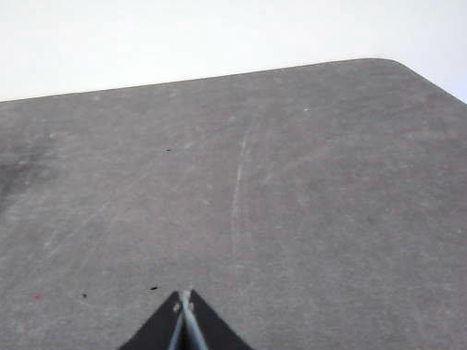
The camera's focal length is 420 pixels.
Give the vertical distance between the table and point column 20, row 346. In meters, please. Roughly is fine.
0.00
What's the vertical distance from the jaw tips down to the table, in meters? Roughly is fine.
0.12
